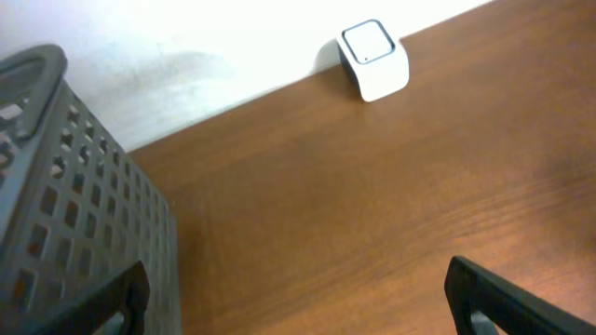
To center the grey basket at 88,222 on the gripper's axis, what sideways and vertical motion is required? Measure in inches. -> The gripper should go 7.5 inches left and 3.5 inches down.
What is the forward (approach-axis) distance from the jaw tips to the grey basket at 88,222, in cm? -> Around 14.9 centimeters to go.
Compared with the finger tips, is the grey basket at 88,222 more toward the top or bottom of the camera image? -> The grey basket at 88,222 is nearer the top of the camera image than the finger tips.
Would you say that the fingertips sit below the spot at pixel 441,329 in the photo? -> No.
